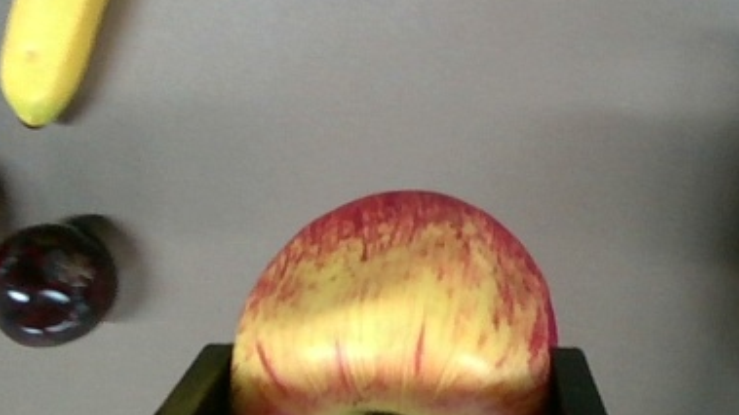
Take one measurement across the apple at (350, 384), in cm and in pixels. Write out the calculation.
Actual span ≈ 5.7 cm
Edge pixels: (232, 381), (546, 389)
Span in pixels = sqrt((546 - 232)^2 + (389 - 381)^2) = 314 px
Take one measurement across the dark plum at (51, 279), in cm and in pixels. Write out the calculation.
Actual span ≈ 5.9 cm
Edge pixels: (51, 223), (51, 345)
Span in pixels = 345 - 223 = 122 px
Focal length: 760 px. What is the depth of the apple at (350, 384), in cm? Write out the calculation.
Distance = focal length * actual span / span in pixels = 760 * 5.7 / 314 = 13.8 cm
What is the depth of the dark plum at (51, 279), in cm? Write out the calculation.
Distance = focal length * actual span / span in pixels = 760 * 5.9 / 122 = 36.8 cm
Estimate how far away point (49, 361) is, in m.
0.421
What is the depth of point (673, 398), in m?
0.400
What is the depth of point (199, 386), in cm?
13.8
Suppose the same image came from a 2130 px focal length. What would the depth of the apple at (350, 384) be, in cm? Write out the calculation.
Distance = focal length * actual span / span in pixels = 2130 * 5.7 / 314 = 38.7 cm
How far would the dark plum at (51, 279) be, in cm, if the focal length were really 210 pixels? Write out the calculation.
Distance = focal length * actual span / span in pixels = 210 * 5.9 / 122 = 10.2 cm
